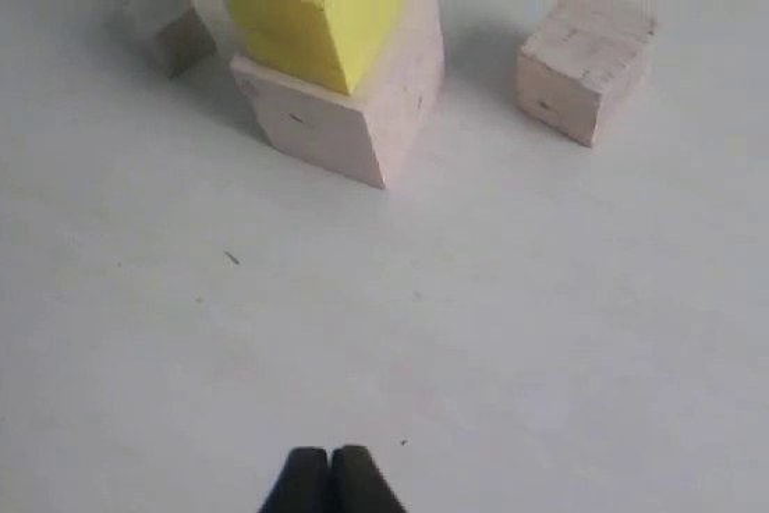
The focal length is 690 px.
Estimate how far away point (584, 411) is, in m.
0.336
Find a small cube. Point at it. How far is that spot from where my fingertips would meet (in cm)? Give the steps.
Where the fingertips would meet: at (329, 501), depth ≈ 12.0 cm
Small cube: at (585, 70), depth ≈ 33.9 cm
Forward = object depth - fingertip depth = 33.9 - 12.0 = 21.9 cm
Right of the fingertips ≈ 12.8 cm
Down from the fingertips ≈ -15.0 cm
Distance = √(forward² + right² + down²) = √(21.9² + 12.8² + (-15.0)²) = 29.5 cm
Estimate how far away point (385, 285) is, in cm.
38.4
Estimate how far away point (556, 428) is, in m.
0.337
